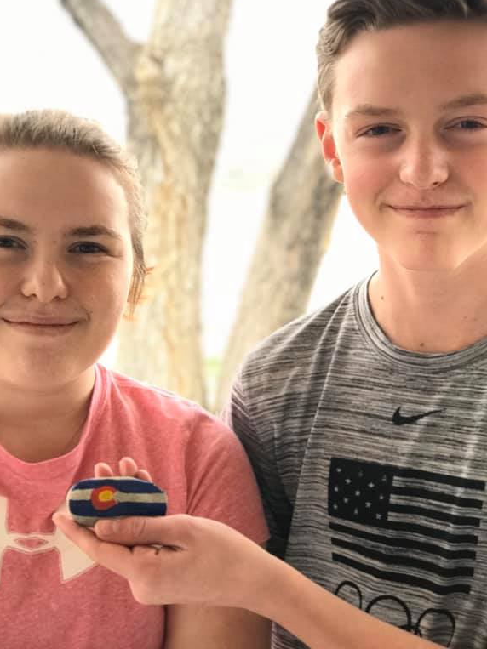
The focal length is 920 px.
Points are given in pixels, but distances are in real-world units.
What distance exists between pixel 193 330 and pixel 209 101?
0.63 meters

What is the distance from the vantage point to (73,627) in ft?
4.09

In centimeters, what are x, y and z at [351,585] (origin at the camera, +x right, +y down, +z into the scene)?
(16, 38, 133)

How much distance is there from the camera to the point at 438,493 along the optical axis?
128cm

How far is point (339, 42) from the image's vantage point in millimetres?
1298

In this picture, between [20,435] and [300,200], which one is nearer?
[20,435]

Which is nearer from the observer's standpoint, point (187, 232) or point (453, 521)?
point (453, 521)

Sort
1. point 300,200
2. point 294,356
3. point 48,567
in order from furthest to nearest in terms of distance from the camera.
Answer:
1. point 300,200
2. point 294,356
3. point 48,567

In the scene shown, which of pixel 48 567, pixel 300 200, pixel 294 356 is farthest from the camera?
pixel 300 200

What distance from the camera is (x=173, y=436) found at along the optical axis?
1.34 meters

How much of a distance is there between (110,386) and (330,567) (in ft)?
1.40

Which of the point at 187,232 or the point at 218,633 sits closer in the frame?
the point at 218,633

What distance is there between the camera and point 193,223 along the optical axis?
2.51 metres

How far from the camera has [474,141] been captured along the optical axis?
119cm

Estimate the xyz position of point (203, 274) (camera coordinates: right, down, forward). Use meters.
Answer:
(-0.11, -0.14, 2.65)

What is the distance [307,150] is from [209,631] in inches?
57.1

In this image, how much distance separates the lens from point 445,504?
127 centimetres

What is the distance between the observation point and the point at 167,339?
256 centimetres

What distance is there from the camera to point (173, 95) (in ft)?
8.15

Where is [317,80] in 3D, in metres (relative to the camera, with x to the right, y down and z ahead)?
(0.11, -0.37, 1.42)

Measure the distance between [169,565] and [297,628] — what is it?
202mm

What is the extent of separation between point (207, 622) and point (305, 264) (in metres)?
1.38

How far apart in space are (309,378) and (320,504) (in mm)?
196
